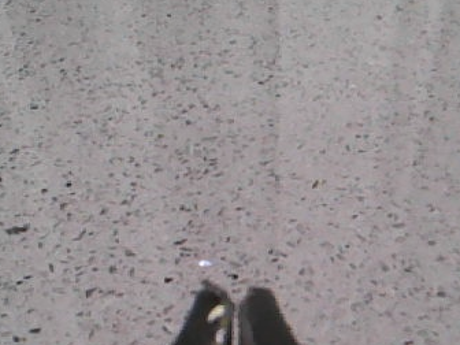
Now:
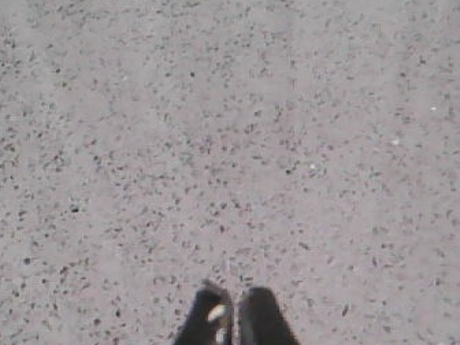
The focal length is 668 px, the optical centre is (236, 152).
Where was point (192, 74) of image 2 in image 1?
[168, 15]
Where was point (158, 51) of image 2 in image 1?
[136, 0]
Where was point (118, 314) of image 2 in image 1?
[69, 185]
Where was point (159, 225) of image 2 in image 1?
[122, 119]
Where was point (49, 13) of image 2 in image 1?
out of view
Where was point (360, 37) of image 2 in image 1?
out of view
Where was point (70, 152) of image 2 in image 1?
[36, 67]
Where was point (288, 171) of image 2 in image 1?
[261, 82]
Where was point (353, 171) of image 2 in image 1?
[329, 83]
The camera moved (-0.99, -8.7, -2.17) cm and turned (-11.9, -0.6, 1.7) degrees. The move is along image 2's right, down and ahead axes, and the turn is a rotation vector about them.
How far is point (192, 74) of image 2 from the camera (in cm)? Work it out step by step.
In image 1: (168, 15)
Lens distortion: small
With the camera's turn undone = (168, 15) rotated by (11.9, 0.6, -1.7) degrees = (164, -136)
Parallax in y = -136 - 74 = -210 px
Pixels from centre = -136 - 152 = -288 px
Depth = (focal length · move down - pixels from centre · move ahead) / parallax = (668 · (-8.7) - (-288) · (-2.17)) / (-210) = (-5811.6 - 624.96) / (-210) = -6436.56 / (-210) = 30.7 cm
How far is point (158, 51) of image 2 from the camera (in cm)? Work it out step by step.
In image 1: (136, 0)
Lens distortion: small
With the camera's turn undone = (136, 0) rotated by (11.9, 0.6, -1.7) degrees = (129, -152)
Parallax in y = -152 - 51 = -203 px
Pixels from centre = -152 - 152 = -304 px
Depth = (focal length · move down - pixels from centre · move ahead) / parallax = (668 · (-8.7) - (-304) · (-2.17)) / (-203) = (-5811.6 - 659.68) / (-203) = -6471.28 / (-203) = 31.9 cm
